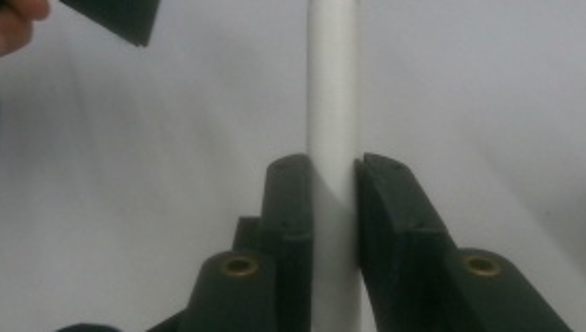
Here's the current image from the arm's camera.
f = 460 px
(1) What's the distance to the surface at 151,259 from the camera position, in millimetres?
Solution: That's 195 millimetres.
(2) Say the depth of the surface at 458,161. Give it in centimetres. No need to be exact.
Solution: Looks like 22 centimetres.
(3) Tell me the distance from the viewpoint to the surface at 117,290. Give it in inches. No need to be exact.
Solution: Depth: 7 inches.
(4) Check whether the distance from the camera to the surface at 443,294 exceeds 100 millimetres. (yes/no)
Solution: No.
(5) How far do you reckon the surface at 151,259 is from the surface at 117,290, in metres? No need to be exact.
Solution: Straight line: 0.02 metres.
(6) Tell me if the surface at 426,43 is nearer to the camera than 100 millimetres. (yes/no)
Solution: No.
